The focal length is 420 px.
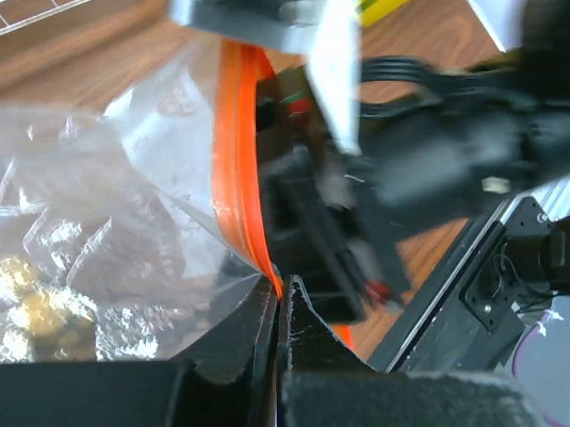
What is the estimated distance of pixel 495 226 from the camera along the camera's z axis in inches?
21.40

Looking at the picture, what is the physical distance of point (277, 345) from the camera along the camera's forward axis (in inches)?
3.43

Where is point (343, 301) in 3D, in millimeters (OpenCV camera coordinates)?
(25, 38, 179)

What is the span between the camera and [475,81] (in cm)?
15.0

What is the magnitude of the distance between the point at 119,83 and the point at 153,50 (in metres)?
0.047

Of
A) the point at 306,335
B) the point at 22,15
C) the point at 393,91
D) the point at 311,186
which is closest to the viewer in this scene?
the point at 306,335

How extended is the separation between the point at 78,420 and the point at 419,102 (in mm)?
153

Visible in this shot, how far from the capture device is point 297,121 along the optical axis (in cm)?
14.3

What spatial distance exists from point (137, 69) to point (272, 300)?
0.339m

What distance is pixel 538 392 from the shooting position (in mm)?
531

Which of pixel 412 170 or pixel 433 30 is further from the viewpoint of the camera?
pixel 433 30

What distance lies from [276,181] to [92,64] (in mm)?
312

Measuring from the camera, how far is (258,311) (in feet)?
0.350

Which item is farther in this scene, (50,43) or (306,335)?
(50,43)

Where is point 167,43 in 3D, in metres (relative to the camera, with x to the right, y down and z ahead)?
(-0.112, -0.163, 0.400)

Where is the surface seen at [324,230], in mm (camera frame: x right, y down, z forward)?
(14, 6, 146)

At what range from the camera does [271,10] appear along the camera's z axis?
0.109 m

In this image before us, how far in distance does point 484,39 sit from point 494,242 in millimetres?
298

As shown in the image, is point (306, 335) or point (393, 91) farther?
point (393, 91)

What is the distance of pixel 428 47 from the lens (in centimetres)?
54.0

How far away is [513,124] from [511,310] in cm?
47.0

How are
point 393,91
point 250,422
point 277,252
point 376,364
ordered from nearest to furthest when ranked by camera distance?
point 250,422 < point 277,252 < point 376,364 < point 393,91

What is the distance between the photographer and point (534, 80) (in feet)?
0.436
